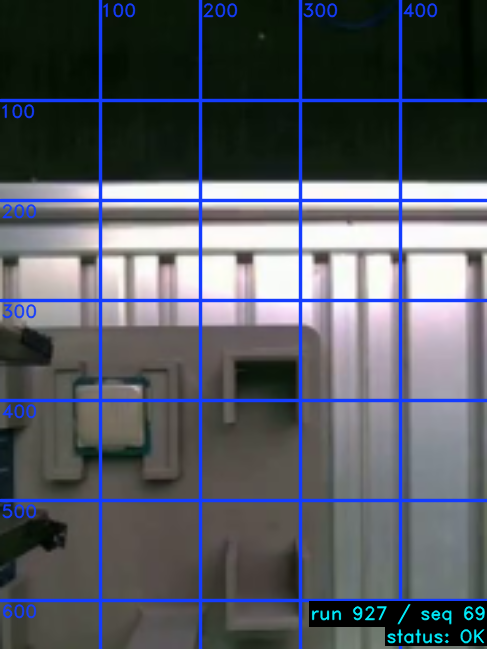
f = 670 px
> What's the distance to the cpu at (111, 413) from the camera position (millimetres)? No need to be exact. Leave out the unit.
323
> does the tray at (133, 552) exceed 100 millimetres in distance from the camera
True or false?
true
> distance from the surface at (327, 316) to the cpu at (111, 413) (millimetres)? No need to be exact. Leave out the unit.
120
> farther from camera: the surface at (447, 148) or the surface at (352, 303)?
surface at (447, 148)
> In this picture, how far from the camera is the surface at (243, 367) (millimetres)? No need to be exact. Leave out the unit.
315
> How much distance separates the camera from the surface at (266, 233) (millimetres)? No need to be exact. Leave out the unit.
351
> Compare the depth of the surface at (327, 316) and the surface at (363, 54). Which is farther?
surface at (363, 54)
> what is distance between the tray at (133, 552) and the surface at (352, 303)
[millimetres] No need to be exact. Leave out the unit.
170
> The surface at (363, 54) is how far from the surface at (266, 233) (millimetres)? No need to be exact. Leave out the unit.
1032
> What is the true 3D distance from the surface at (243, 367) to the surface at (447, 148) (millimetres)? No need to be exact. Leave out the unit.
1051
